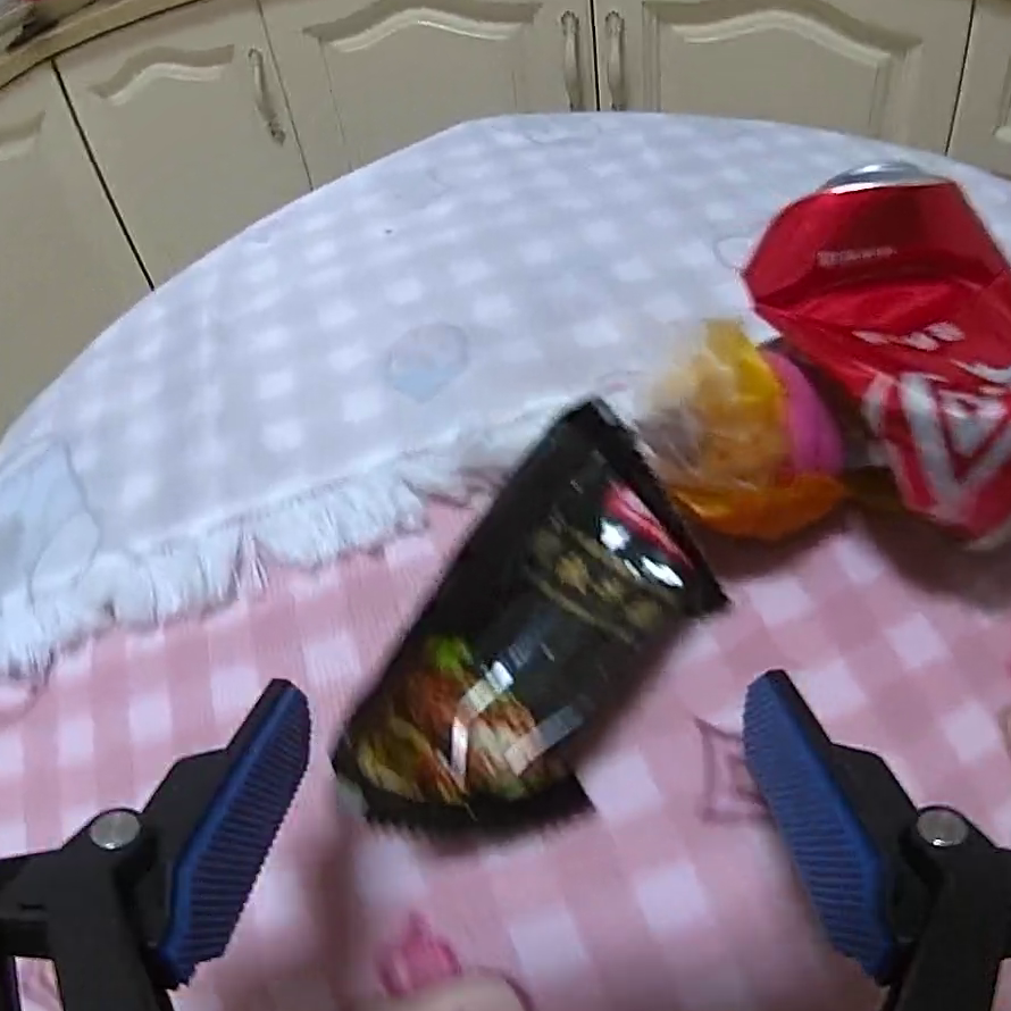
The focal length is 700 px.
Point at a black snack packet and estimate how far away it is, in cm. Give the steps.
Pixel: (577, 571)
Endpoints: (442, 581), (617, 700)
Size in the image = sqrt((617 - 442)^2 + (700 - 581)^2) = 212 px
Actual size: about 3.9 cm
Distance = focal length * actual size / size in the image = 700 * 3.9 / 212 = 12.9 cm
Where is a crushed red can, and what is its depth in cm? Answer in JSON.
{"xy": [880, 275], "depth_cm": 14.7}
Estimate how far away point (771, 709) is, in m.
0.10
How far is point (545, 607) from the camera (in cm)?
13.2
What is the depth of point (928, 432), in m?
0.12
